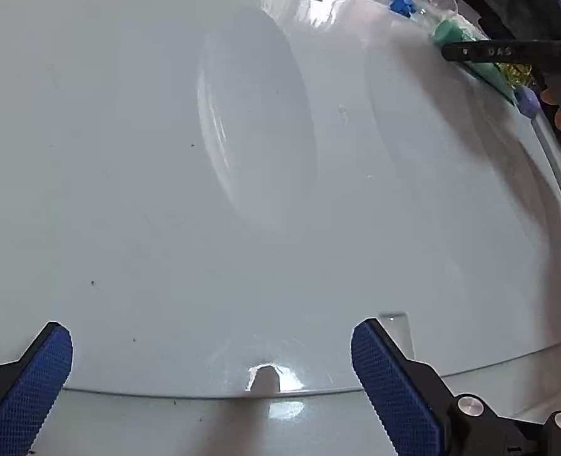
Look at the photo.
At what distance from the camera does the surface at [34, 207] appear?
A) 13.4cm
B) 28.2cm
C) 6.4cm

A)

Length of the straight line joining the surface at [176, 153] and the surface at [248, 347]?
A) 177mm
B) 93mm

B)

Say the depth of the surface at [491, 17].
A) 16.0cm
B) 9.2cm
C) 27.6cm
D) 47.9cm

D)

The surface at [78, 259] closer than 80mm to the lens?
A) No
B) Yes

A)

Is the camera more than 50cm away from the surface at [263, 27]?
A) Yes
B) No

B)

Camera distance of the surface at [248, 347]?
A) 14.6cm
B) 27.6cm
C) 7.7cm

A)

